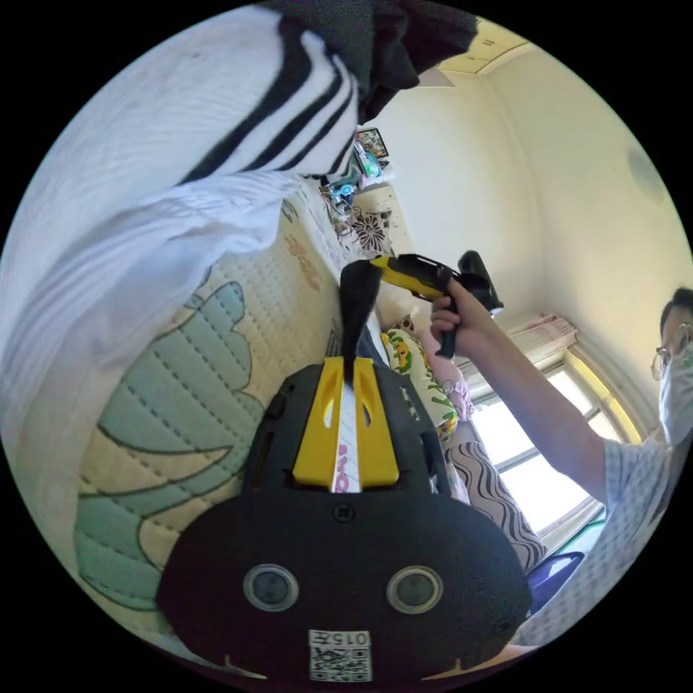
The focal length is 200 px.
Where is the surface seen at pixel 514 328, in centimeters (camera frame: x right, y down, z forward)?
(187.0, -30.1, 186.9)

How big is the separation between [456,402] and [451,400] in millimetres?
39

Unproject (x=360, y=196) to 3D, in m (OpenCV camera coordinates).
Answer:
(0.080, -1.328, 1.408)

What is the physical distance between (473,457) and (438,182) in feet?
7.166

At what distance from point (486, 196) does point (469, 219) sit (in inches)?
12.52

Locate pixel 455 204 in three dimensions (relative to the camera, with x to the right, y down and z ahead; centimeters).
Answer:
(95.3, -136.9, 141.0)

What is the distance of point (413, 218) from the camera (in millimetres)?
1528

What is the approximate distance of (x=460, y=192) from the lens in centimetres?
133.3

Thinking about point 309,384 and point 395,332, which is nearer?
point 309,384

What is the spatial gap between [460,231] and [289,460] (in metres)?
2.184

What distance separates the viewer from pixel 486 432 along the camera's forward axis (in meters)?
1.508

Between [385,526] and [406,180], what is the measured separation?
2065 millimetres

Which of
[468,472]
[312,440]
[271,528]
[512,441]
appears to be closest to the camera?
[271,528]

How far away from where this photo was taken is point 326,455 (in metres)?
0.067

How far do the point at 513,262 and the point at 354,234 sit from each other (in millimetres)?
1846

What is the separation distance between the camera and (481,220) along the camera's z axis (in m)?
1.461

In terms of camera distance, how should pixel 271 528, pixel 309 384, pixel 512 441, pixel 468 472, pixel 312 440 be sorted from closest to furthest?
pixel 271 528 < pixel 312 440 < pixel 309 384 < pixel 468 472 < pixel 512 441

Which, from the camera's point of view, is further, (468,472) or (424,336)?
(424,336)

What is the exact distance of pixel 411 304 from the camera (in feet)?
6.157

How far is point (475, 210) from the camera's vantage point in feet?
4.634

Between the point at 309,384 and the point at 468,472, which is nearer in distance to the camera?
the point at 309,384

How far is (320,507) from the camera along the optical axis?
47 millimetres

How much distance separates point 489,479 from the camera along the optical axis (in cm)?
89.5
